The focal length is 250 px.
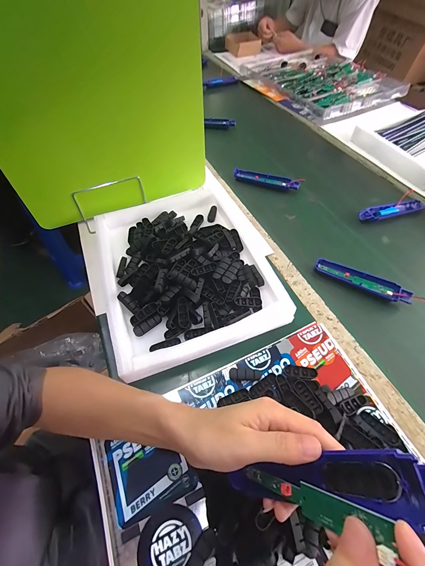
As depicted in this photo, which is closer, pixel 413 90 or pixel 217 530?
pixel 217 530

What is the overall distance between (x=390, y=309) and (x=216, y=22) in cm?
180.5

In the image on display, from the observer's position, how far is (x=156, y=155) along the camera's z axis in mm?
511

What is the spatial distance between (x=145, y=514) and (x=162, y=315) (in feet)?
0.805

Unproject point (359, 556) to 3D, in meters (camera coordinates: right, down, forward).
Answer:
(0.076, 0.141, 0.131)

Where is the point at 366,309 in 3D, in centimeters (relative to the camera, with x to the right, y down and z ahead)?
(29.5, 5.2, 48.7)

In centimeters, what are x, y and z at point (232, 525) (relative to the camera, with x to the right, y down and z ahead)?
(2.2, 25.7, 27.0)

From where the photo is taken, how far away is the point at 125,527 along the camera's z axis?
284mm

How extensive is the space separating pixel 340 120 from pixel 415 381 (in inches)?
35.94

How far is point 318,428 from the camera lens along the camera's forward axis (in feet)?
0.694

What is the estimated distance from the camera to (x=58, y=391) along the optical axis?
0.973ft

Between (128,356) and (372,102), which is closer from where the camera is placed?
(128,356)

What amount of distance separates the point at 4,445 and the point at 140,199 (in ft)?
1.724

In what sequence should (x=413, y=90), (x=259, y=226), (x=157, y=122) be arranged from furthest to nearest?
(x=413, y=90)
(x=259, y=226)
(x=157, y=122)

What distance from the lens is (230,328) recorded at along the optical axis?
0.392 meters

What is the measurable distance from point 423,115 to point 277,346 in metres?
0.936

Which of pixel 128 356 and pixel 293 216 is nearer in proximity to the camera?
pixel 128 356

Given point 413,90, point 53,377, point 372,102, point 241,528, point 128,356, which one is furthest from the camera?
point 413,90

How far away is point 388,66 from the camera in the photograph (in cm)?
196.5

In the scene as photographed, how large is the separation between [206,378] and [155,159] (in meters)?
0.435

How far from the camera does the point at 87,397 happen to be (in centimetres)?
28.5

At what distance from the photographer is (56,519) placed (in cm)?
32.7

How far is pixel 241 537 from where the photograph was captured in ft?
0.865
